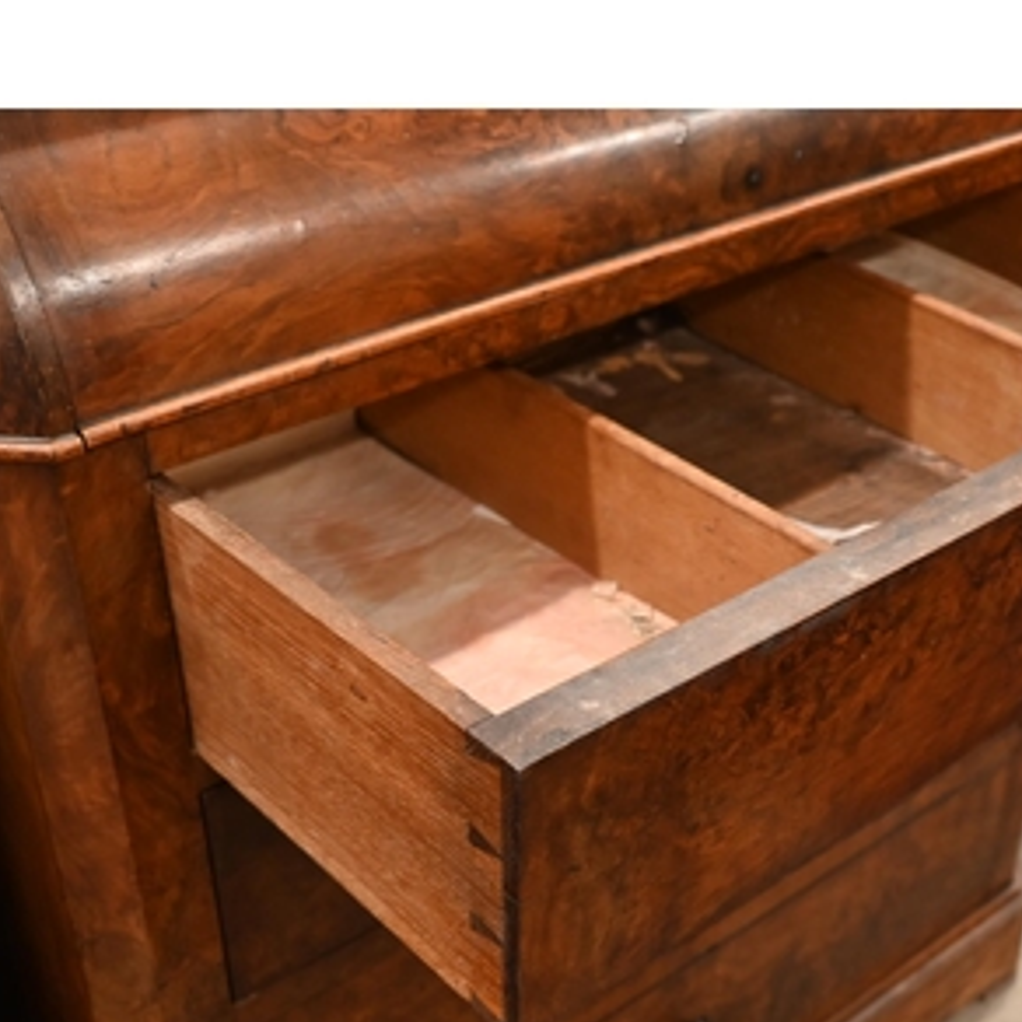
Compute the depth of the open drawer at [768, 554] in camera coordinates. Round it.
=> Looks like 1.7 m.
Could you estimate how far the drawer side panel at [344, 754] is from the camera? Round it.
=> Roughly 1.6 m from the viewpoint.
